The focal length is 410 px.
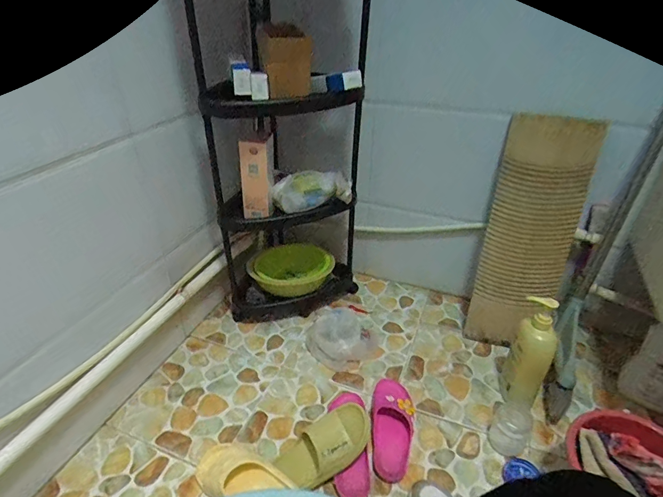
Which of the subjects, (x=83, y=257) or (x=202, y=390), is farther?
(x=202, y=390)

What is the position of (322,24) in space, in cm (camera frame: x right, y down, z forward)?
(-1.8, -45.8, 83.8)

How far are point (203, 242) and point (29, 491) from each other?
0.642 metres

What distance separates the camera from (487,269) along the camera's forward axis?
117.3 centimetres

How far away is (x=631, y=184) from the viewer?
32.71 inches

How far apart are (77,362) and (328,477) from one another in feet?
1.963

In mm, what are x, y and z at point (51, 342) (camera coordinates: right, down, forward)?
(-596, 199, 873)

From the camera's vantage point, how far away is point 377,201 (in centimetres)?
123.4

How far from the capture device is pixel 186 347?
3.697 feet

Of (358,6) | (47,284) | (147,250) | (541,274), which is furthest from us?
(541,274)

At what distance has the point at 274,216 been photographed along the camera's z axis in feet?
3.465

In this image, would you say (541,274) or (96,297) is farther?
(541,274)

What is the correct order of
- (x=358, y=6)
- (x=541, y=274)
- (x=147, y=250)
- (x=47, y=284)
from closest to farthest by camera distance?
(x=358, y=6)
(x=47, y=284)
(x=147, y=250)
(x=541, y=274)

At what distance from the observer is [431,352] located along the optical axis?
3.573ft

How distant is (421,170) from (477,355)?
1.648 feet

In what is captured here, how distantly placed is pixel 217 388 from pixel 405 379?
46.2cm

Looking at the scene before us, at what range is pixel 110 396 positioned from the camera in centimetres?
100.3

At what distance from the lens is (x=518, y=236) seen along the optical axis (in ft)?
3.441

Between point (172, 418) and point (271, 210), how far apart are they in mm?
543

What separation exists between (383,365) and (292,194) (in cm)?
49.7

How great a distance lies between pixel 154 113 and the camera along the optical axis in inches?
34.20

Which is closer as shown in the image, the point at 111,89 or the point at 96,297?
the point at 111,89

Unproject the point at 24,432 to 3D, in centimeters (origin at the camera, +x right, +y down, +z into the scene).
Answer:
(-61.4, 36.7, 81.8)
